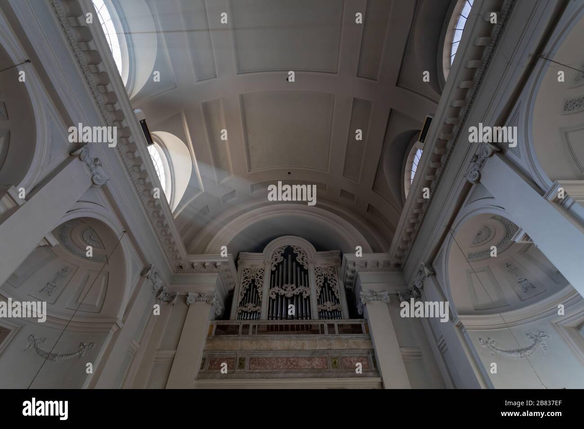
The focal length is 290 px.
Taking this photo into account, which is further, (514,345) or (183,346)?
(183,346)

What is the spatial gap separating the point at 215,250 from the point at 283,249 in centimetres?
252

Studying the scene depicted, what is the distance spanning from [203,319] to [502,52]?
848cm

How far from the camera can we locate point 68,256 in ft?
21.0

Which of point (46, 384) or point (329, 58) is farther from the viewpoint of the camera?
point (329, 58)

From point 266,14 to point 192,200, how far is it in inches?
230

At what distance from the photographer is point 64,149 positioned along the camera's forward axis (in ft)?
16.0

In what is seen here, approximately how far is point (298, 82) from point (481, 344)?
26.2ft

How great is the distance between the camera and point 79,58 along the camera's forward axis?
15.7 ft

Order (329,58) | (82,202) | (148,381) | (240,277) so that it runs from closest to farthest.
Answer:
(82,202) → (148,381) → (329,58) → (240,277)

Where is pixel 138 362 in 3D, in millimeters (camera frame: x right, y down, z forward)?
(-3633, 3506, 6926)

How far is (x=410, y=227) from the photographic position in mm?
7703

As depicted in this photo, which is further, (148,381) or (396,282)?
(396,282)

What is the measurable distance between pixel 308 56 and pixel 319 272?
22.2 ft

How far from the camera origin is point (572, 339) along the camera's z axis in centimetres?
580

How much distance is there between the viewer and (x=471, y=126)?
5297 mm

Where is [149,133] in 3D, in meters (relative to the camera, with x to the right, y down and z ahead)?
(-3.44, -1.94, 7.07)

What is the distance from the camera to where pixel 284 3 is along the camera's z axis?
23.6 ft

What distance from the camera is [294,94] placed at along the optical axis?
9102 mm

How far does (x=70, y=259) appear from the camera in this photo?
21.1 ft

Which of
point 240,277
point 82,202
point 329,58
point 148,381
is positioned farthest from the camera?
point 240,277

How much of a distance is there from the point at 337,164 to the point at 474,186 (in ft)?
18.0

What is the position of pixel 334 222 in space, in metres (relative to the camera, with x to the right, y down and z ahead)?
(1.56, 0.31, 10.86)
